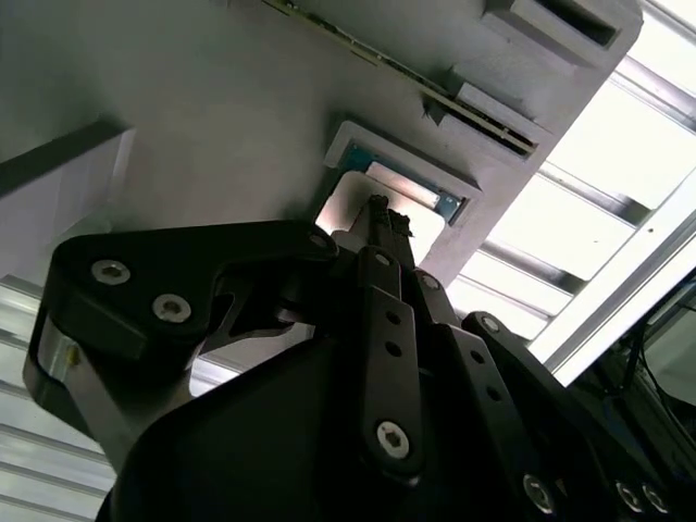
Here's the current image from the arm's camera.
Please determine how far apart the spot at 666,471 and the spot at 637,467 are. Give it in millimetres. 955 mm
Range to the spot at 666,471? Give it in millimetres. 792 mm
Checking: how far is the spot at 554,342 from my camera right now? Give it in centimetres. 21.5 cm
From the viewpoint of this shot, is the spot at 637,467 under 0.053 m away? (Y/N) N
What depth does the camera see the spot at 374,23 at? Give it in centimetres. 14.1 cm
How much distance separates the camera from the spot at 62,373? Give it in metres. 0.076 m
